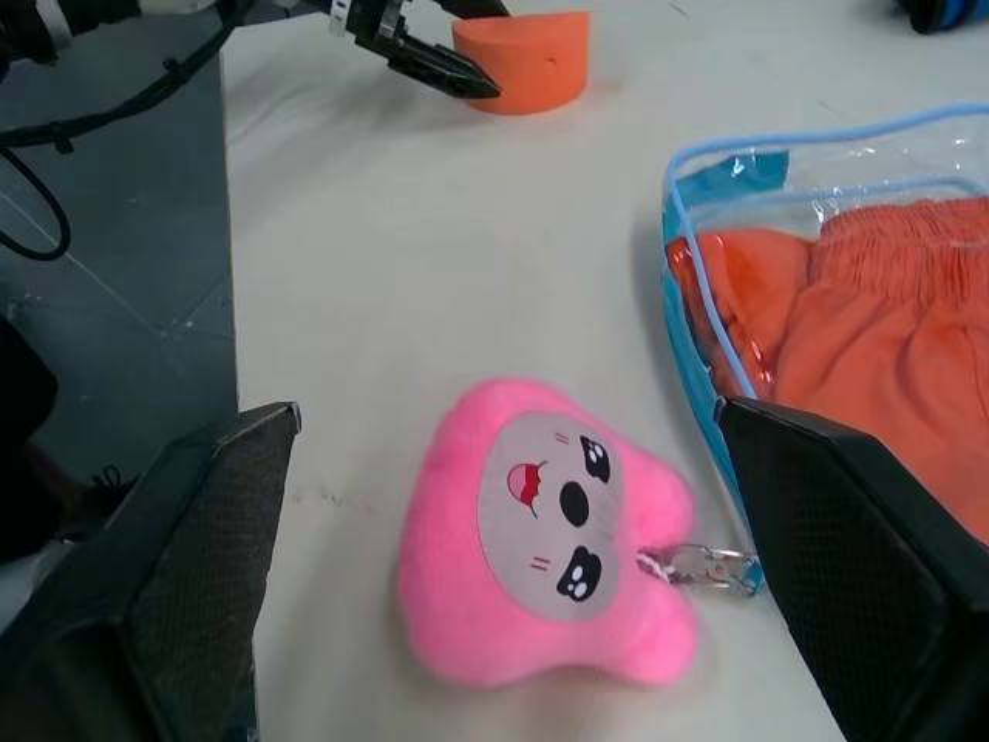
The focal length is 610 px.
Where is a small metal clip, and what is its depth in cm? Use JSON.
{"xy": [688, 565], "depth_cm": 19.9}
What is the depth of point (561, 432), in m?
0.189
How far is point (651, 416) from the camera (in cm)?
25.2
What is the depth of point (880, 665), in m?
0.064
